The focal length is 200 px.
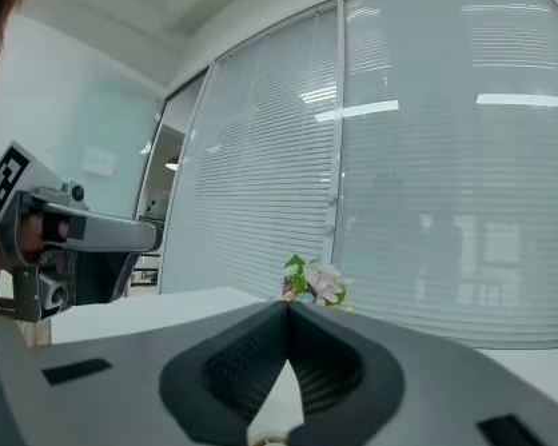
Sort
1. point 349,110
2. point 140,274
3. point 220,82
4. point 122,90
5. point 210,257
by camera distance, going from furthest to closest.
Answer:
point 140,274 → point 122,90 → point 220,82 → point 210,257 → point 349,110

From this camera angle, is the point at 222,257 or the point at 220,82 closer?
the point at 222,257

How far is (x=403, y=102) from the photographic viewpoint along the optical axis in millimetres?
514

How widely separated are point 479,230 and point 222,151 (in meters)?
1.115

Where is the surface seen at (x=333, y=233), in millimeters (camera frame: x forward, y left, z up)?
(598, -164, -32)

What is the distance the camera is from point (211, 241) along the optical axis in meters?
0.947

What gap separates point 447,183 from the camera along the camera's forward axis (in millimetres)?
432

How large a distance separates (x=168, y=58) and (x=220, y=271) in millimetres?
2612

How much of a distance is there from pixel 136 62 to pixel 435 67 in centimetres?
265.1

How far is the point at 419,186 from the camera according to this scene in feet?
1.566

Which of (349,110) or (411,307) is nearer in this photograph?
(411,307)

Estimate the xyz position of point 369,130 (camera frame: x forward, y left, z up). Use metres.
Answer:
(0.578, -0.294, 0.303)

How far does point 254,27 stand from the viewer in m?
1.075

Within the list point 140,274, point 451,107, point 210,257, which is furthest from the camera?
point 140,274

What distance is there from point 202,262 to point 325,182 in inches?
27.67

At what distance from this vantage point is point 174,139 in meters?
2.194

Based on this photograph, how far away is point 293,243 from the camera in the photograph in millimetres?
691

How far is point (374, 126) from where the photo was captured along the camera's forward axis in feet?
1.864

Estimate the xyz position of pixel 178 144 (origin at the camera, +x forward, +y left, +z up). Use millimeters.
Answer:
(2237, 1253, 939)

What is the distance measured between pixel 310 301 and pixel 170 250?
1.106 m

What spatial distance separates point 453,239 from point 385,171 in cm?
27.1

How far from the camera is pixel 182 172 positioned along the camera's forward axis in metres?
1.229

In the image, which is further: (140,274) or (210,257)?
(140,274)
